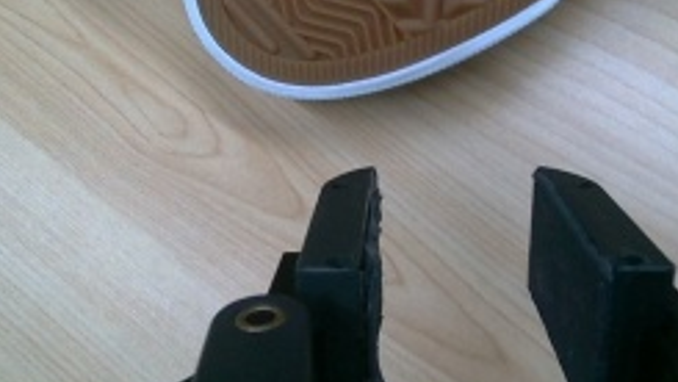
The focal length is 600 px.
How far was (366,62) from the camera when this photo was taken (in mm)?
177

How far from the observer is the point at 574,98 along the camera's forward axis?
7.62 inches

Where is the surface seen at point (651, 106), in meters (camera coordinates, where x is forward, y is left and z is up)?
(0.189, -0.104, 0.028)

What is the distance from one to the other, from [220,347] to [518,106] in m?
0.154

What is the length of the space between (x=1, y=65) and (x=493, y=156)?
0.591 feet

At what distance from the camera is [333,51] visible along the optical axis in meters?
0.179

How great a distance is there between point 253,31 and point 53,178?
3.61 inches

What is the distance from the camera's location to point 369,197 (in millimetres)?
101

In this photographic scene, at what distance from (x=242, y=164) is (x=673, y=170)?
143 millimetres

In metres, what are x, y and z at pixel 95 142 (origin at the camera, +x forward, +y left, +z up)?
(0.219, 0.083, 0.017)

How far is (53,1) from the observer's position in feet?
0.765

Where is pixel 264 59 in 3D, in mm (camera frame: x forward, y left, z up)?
(183, 22, 40)

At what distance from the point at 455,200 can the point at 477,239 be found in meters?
0.014

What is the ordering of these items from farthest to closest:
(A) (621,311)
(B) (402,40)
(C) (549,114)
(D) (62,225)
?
1. (D) (62,225)
2. (C) (549,114)
3. (B) (402,40)
4. (A) (621,311)

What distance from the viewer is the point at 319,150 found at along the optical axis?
0.205 metres

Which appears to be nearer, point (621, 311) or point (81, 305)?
point (621, 311)

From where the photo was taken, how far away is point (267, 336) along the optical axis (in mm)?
70

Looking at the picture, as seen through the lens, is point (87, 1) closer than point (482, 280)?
No

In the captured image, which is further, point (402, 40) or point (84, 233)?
point (84, 233)

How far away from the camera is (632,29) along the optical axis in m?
0.195

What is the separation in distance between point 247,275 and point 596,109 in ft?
0.417

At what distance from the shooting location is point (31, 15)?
0.765 feet

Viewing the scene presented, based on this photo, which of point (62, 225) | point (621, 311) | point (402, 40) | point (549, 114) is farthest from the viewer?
point (62, 225)
